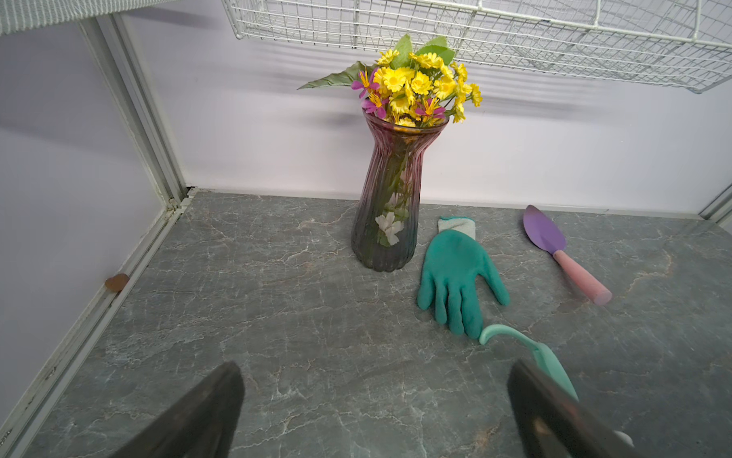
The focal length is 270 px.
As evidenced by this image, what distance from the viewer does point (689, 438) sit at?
0.971ft

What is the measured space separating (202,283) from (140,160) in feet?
0.801

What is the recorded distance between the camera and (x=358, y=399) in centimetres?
29.1

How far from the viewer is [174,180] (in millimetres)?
497

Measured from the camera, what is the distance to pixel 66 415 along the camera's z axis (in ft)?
0.853

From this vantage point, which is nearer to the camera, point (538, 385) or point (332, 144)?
point (538, 385)

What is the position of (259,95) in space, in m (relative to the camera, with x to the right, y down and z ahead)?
(-0.169, -0.198, 0.432)

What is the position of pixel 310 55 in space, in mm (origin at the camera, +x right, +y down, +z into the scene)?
(-81, -241, 399)

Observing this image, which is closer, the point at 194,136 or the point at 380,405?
the point at 380,405

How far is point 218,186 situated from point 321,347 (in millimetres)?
373

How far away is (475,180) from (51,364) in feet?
2.149

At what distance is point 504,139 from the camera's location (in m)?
0.505

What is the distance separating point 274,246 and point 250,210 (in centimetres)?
9.3

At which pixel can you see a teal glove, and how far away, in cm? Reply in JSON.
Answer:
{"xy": [457, 278], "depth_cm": 39.5}

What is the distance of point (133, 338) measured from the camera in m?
0.312

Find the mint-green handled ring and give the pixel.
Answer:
(537,353)

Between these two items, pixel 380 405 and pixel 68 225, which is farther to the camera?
pixel 68 225

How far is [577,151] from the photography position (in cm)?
52.4

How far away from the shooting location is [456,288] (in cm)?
38.1
